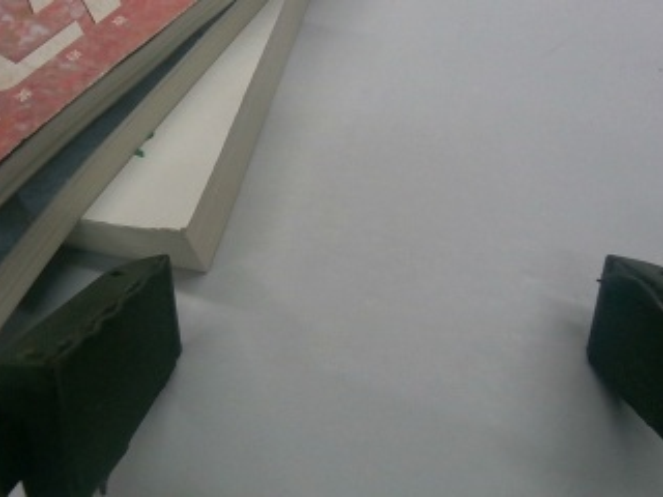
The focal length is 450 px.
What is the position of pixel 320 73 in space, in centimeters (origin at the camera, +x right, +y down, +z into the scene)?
(-0.3, -5.3, 13.7)

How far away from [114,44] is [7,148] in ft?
0.103

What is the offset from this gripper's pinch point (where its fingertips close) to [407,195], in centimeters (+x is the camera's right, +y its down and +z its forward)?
(0.8, -2.0, 0.3)

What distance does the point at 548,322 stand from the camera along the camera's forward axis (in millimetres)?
99

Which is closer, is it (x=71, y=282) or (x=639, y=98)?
(x=71, y=282)

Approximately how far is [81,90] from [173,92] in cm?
2.0

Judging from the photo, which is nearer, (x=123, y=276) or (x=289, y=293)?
(x=123, y=276)

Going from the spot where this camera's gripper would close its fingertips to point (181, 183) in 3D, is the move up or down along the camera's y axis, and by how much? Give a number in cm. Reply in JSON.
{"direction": "up", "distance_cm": 2.0}

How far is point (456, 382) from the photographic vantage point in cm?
9.3

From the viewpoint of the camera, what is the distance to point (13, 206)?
88 mm

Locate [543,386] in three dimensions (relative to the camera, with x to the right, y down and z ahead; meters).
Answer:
(0.044, 0.029, 0.092)

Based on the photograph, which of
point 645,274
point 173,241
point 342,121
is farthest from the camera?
point 342,121

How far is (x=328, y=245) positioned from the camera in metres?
0.109

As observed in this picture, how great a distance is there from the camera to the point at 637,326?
0.071 meters

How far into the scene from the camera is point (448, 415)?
9.0 centimetres

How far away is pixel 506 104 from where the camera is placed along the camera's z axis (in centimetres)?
12.9

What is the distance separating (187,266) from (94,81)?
43 mm

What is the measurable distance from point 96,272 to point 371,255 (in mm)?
62

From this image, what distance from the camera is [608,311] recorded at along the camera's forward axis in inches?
3.03

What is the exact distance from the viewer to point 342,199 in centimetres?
11.5

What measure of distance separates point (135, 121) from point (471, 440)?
0.097 m

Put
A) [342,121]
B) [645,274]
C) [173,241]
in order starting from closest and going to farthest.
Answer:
[645,274], [173,241], [342,121]

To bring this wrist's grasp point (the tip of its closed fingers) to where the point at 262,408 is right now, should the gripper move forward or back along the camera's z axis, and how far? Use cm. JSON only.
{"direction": "back", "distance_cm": 2.0}

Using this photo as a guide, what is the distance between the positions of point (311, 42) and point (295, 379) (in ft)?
0.346

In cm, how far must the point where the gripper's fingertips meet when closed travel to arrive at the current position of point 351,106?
5.1

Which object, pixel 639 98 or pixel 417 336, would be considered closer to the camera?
pixel 417 336

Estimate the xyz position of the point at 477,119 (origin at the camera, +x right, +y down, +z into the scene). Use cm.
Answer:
(4.2, -3.7, 12.7)
